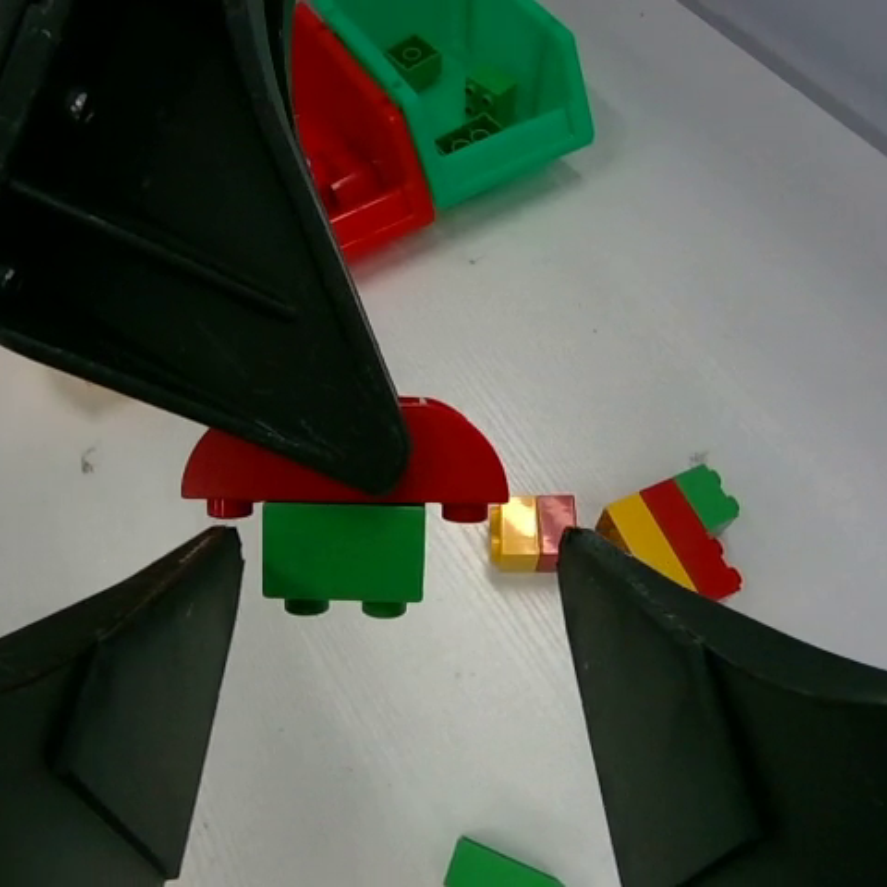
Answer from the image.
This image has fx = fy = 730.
1. Along the approach axis, how far is the red container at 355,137 ahead of the jaws? I need it in meters.
Still 0.397 m.
2. Checking alignment with the red container: does the arm go left or right?
The red container? left.
3. Find the depth of the green brick at 326,553. I need it in meters.
That's 0.141 m.
4. How far must I translate sideways so my jaws align with the green brick at 326,553? I need it in meters.
About 0.014 m left.
